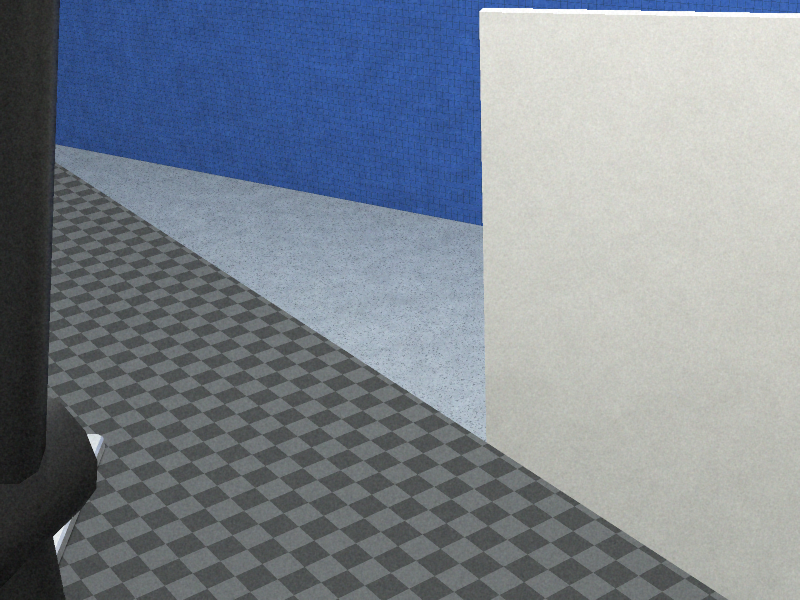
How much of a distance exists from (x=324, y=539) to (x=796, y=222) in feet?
1.936

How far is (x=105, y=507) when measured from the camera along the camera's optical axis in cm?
92.8

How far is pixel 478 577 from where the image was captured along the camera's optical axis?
83.3 centimetres

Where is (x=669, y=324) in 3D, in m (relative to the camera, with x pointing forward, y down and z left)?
(1.274, 0.025, -0.278)

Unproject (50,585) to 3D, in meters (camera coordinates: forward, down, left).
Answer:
(0.627, 0.145, 0.178)

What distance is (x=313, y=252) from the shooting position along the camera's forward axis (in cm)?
350.1

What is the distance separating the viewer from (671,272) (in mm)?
1249

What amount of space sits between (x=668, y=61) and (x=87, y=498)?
29.14 inches

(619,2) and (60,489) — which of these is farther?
(619,2)

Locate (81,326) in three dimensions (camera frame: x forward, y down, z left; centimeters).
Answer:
(121.0, 2.6, 31.2)

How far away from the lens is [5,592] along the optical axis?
60.6cm

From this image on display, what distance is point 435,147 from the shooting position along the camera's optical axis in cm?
360.7

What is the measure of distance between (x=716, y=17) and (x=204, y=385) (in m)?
0.573

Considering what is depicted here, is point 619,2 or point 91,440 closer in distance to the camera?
point 91,440

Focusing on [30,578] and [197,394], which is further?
[197,394]

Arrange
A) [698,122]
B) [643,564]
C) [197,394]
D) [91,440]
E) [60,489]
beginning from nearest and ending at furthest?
1. [60,489]
2. [643,564]
3. [91,440]
4. [197,394]
5. [698,122]

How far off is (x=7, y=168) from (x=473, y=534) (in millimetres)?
486

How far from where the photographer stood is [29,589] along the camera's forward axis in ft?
2.014

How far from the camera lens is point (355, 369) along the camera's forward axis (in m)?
1.106

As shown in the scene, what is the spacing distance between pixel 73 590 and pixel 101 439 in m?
0.178

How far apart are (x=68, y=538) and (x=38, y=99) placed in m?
0.477

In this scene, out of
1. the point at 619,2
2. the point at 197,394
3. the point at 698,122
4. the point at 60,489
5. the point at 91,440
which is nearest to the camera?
the point at 60,489

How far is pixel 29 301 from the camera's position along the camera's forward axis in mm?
540
